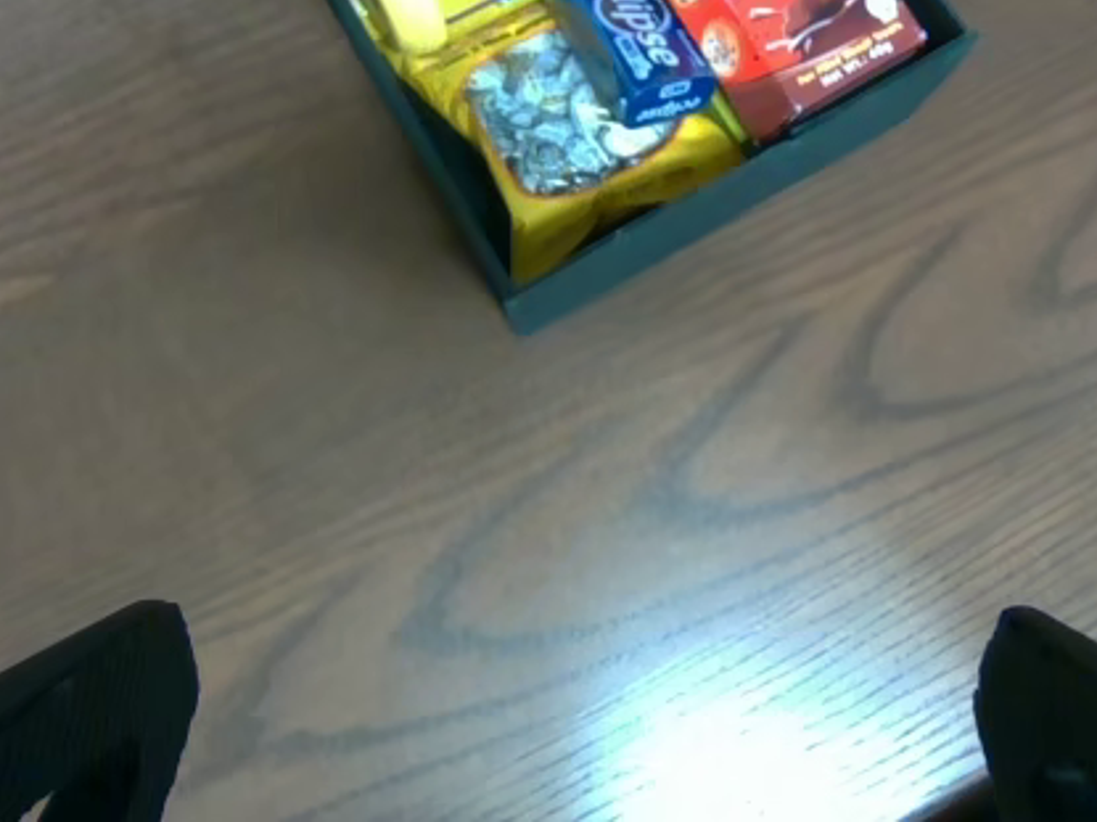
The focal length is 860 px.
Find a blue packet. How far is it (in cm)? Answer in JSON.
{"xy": [633, 43], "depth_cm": 33.2}
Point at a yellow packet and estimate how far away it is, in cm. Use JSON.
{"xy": [585, 170], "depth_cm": 34.3}
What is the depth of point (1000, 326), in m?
0.375
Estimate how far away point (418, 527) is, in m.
0.364
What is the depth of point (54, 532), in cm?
36.5
